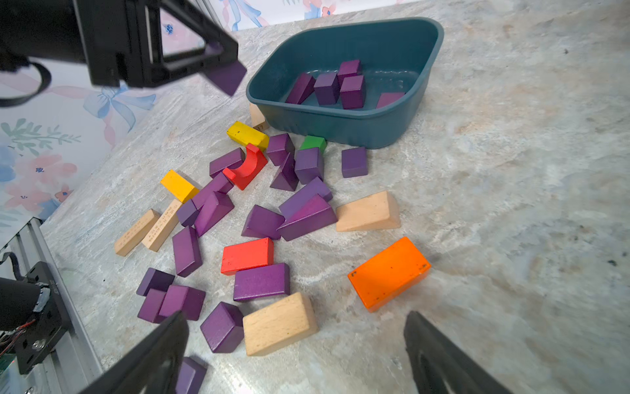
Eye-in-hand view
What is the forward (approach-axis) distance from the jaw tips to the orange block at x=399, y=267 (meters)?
0.093 m.
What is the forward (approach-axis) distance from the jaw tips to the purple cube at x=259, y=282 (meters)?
0.126 m.
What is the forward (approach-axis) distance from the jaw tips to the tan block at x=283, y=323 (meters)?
0.077 m.
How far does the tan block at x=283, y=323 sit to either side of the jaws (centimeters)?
1.8 cm left.
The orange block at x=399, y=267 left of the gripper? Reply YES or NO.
NO.
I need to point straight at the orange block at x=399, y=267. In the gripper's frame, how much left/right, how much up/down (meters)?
0.089 m right, then 0.057 m down.
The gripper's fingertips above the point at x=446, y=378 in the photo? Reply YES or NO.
YES.
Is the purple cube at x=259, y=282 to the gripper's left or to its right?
Left.
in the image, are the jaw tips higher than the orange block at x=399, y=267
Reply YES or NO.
NO.
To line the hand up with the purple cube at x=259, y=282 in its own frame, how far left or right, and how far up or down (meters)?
0.050 m left, then 0.110 m down.
